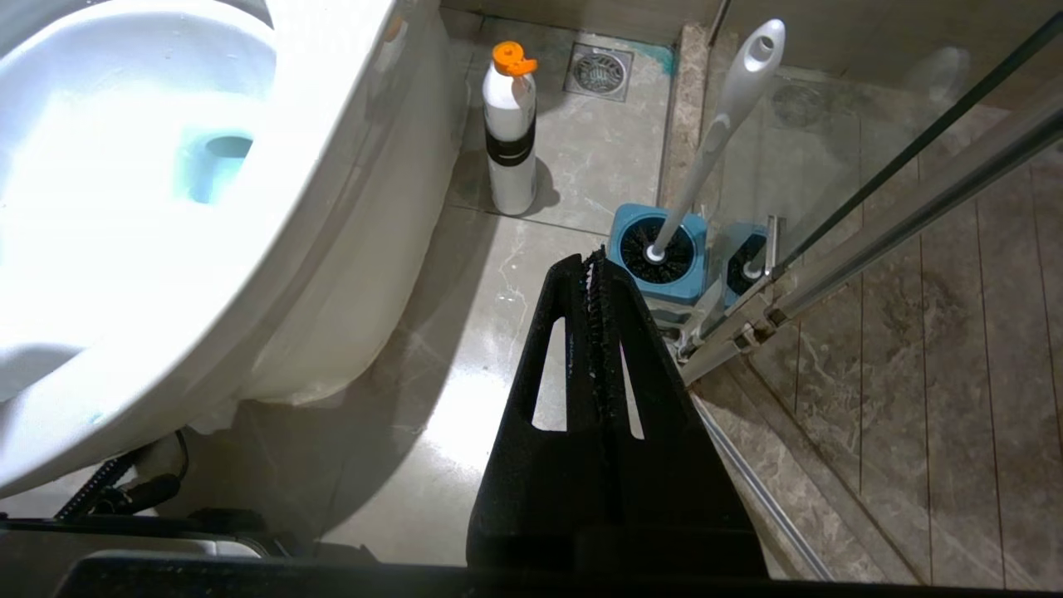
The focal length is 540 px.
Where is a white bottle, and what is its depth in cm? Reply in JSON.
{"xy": [507, 81], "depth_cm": 53.3}
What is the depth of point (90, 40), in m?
0.447
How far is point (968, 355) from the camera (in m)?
0.699
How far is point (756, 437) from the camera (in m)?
0.620
